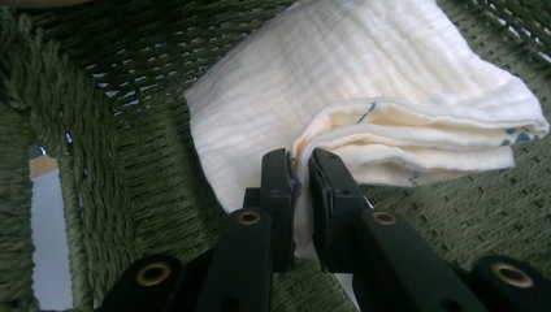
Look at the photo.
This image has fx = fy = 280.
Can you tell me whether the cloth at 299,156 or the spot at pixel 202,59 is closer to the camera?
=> The cloth at 299,156.
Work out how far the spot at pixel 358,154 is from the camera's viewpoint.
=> Approx. 10.7 cm.
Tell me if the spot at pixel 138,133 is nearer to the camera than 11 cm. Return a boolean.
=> False
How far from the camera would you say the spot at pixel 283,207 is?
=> Approx. 7.8 cm.
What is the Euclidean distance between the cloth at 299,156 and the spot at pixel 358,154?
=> Approx. 2.2 cm.
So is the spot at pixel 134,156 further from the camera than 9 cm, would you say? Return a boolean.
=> True
